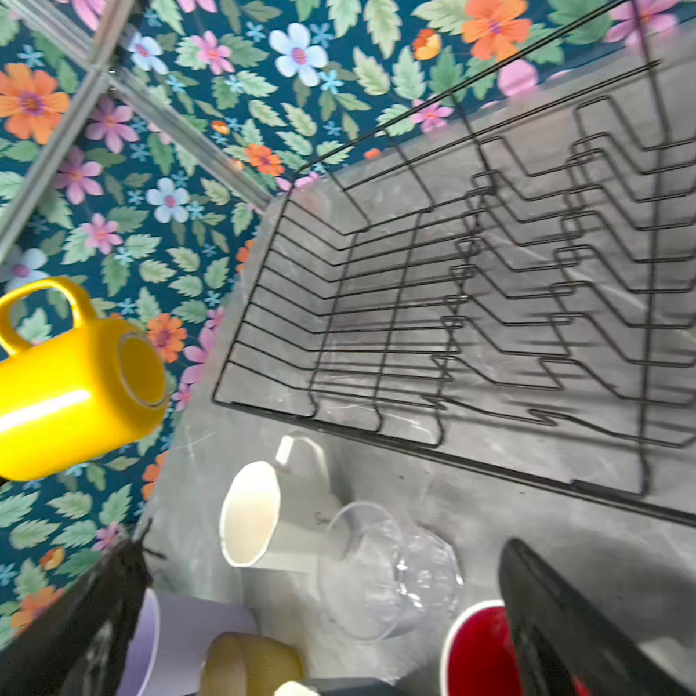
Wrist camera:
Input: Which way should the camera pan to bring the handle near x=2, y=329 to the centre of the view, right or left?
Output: left
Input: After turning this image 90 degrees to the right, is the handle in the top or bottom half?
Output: top
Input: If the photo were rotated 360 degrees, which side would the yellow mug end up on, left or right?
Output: left
